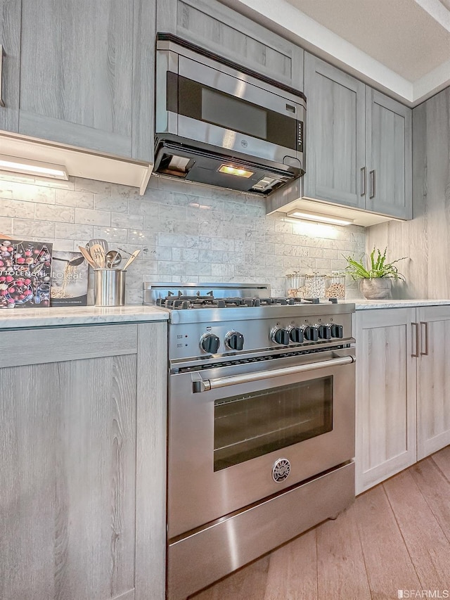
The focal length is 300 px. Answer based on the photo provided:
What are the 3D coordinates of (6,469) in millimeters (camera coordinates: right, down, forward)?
(-578, 449, 786)

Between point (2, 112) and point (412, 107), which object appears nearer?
point (2, 112)

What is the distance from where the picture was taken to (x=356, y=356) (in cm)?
148

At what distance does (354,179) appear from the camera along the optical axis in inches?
73.9

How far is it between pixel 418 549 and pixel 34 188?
2.29 meters

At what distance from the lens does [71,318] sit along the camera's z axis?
33.0 inches

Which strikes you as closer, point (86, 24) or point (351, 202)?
point (86, 24)

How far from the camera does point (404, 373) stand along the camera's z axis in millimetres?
1687

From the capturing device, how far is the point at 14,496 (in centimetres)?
80

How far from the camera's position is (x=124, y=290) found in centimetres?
149

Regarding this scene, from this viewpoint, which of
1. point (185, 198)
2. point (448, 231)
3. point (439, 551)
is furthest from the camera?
point (448, 231)

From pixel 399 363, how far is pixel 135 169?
5.58 ft

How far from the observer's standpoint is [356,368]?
1464mm

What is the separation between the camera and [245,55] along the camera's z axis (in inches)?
56.9

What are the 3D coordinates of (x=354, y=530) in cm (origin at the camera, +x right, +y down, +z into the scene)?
(58, 103, 133)

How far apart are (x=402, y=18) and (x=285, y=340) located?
6.43ft

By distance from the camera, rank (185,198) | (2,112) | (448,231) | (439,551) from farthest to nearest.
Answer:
(448,231)
(185,198)
(439,551)
(2,112)

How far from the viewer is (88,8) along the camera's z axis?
113cm

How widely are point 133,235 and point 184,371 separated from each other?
89 centimetres

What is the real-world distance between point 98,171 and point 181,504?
1.41 m

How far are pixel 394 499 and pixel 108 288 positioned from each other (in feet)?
5.84

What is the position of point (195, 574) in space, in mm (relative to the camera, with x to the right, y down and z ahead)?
(-101, 945, 1023)

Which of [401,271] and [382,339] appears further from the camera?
[401,271]
